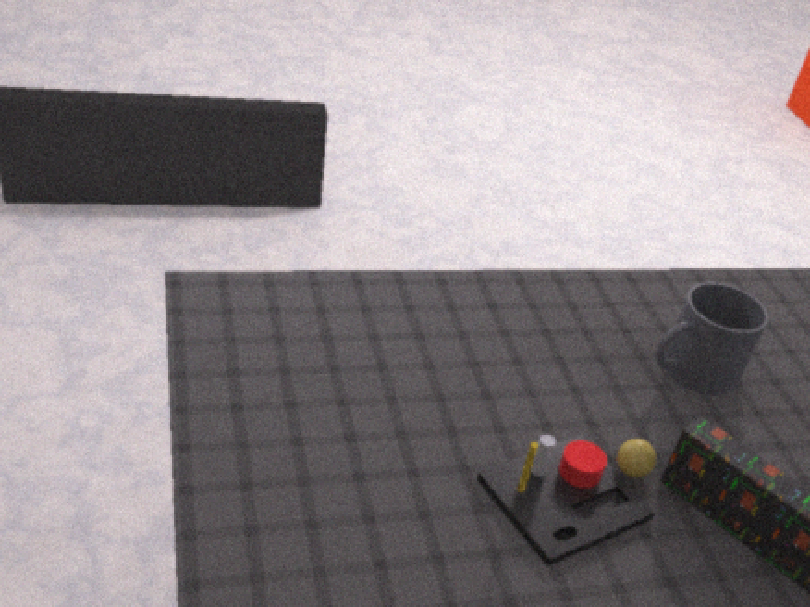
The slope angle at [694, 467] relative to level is 90 deg.
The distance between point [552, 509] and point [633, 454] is 4 inches.
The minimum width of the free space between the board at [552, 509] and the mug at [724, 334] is 5 inches.
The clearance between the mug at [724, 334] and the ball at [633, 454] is 5 inches.
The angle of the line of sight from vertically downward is 54 deg.
